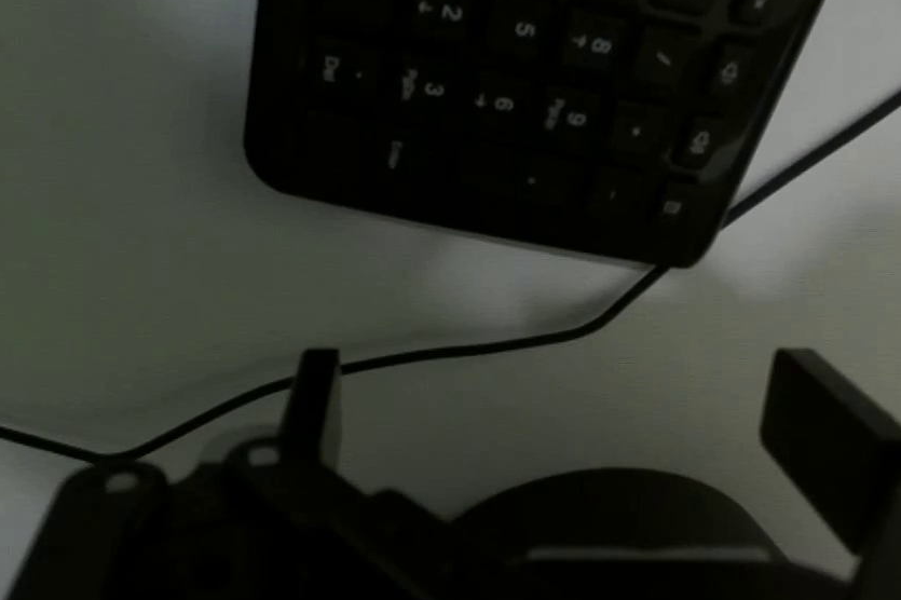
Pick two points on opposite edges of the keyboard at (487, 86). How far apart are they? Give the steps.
Actual span ~ 13.7 cm
Endpoints: (250, 86), (781, 86)
Span in the image = 781 - 250 = 531 px
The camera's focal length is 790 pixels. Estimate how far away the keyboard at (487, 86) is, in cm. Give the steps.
Depth = focal length * actual span / span in the image = 790 * 13.7 / 531 = 20.4 cm
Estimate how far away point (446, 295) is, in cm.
25.7
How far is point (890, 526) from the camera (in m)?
0.091
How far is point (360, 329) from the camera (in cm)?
26.2
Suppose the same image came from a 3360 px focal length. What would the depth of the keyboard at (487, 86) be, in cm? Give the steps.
Depth = focal length * actual span / span in the image = 3360 * 13.7 / 531 = 86.7 cm
